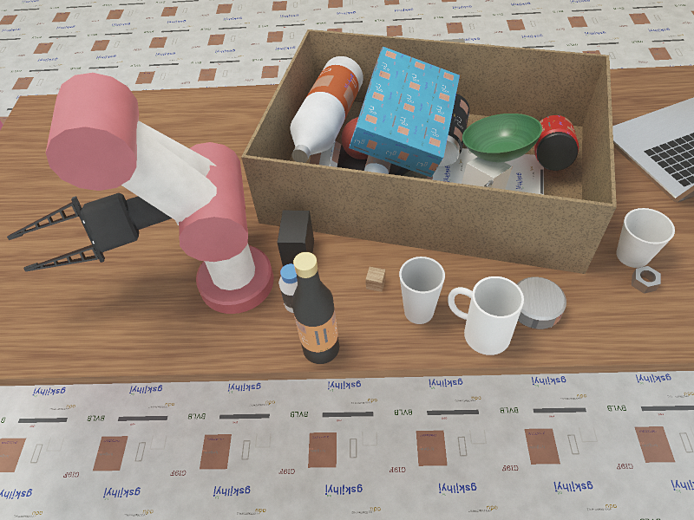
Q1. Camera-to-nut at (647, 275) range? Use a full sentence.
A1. Seen from the camera, the nut at (647, 275) lies at a depth of 96.7 cm.

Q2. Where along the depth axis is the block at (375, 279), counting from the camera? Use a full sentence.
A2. In camera coordinates, the block at (375, 279) has a depth of 96.9 cm.

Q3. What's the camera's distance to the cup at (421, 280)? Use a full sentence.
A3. The range from the camera to the cup at (421, 280) is 93.1 cm.

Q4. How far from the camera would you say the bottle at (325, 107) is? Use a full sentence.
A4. From the lens, the bottle at (325, 107) is about 106.7 cm away.

